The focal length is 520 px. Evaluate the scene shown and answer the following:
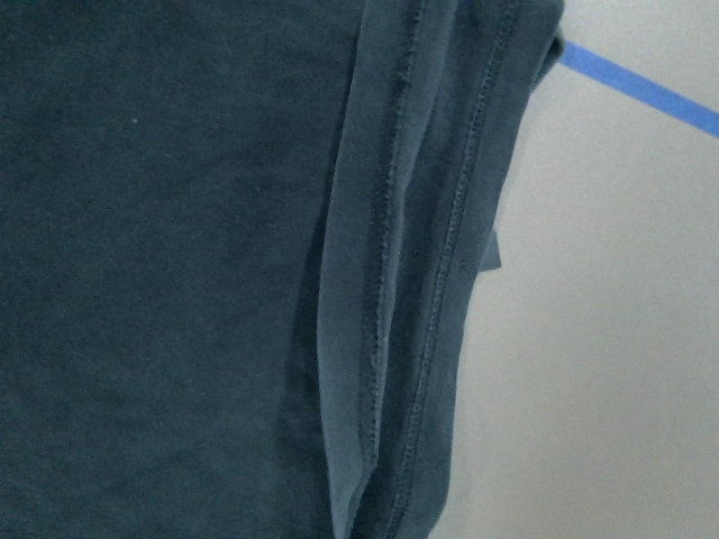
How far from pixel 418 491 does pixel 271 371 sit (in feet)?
0.25

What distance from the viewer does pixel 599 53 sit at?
218 millimetres

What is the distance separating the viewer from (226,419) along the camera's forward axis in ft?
0.64

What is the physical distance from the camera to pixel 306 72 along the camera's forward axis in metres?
0.19

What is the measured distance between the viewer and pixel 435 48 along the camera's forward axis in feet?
0.64

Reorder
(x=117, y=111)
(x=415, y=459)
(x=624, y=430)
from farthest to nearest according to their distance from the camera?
(x=624, y=430) > (x=415, y=459) > (x=117, y=111)

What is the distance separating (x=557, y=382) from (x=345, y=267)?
10.8 cm

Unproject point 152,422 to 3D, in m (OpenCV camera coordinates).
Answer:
(-0.077, 0.057, 0.191)

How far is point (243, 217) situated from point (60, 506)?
4.89 inches

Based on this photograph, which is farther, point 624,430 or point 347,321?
point 624,430

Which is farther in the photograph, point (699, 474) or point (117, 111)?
point (699, 474)

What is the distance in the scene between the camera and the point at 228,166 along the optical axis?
0.19 metres

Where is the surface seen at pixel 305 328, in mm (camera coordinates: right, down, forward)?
(-21, 23, 197)

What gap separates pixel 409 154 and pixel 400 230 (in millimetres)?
29

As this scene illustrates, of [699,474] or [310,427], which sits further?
[699,474]

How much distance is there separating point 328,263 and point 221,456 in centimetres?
8.3

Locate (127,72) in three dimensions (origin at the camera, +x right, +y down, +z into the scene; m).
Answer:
(-0.081, -0.068, 0.180)

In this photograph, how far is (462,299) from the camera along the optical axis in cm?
21.3

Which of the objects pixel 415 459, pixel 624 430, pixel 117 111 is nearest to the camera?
pixel 117 111

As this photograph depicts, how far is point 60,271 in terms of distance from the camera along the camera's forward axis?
0.18m

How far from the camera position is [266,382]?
0.644 ft

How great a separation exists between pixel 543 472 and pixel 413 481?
2.54 inches

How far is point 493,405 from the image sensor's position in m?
0.22
